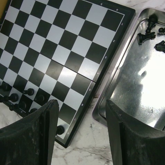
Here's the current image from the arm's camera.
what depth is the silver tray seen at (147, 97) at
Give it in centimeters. 25.5
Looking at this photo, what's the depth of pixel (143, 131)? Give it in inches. 2.7
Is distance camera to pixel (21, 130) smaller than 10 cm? yes
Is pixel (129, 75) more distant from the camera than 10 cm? yes
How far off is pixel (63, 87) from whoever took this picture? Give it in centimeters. 29.6
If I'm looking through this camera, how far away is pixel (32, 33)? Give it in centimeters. 32.3
